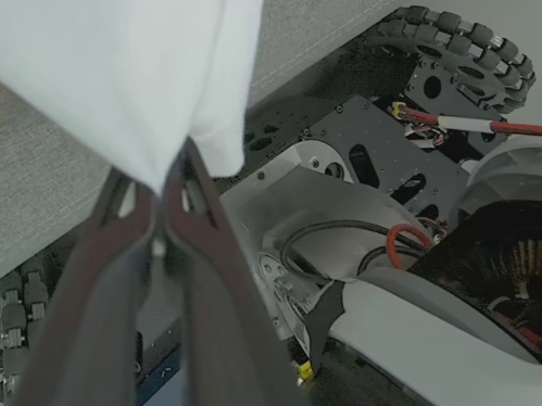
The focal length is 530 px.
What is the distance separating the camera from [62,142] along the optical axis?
23.4 centimetres

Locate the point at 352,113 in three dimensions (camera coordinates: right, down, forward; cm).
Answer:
(8.7, -10.0, 60.4)

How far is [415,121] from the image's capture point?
643 mm

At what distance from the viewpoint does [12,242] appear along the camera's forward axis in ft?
0.794

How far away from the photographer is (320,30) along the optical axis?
0.995 feet

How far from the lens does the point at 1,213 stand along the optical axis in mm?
232

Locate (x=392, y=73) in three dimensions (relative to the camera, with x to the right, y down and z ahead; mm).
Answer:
(132, -145, 612)

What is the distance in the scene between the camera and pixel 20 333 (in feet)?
1.474

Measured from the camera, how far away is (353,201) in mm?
540

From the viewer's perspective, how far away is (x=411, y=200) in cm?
67.9

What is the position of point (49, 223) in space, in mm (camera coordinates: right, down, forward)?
(-107, 11, 249)

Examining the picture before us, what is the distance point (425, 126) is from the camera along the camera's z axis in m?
0.655
